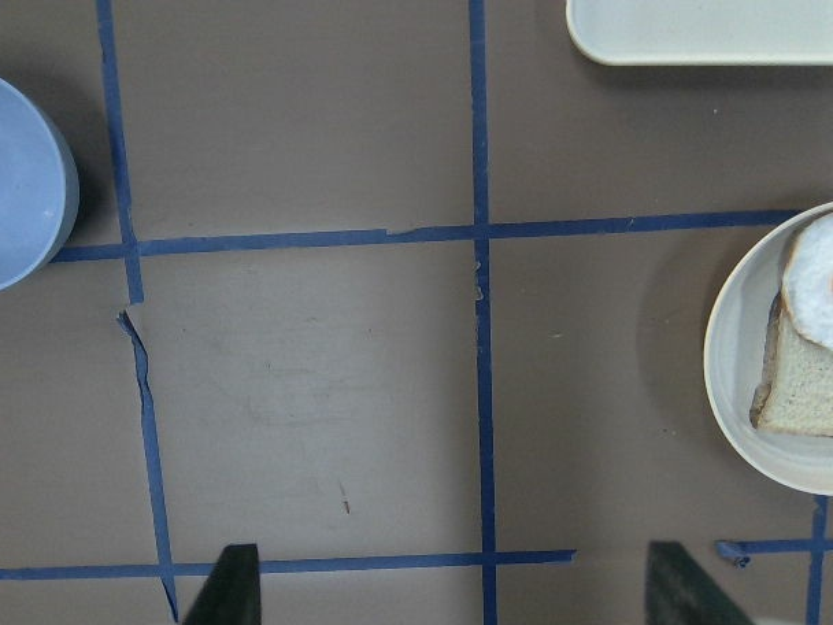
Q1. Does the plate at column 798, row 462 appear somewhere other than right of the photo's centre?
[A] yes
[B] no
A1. B

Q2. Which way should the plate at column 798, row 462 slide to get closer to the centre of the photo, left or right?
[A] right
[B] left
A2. B

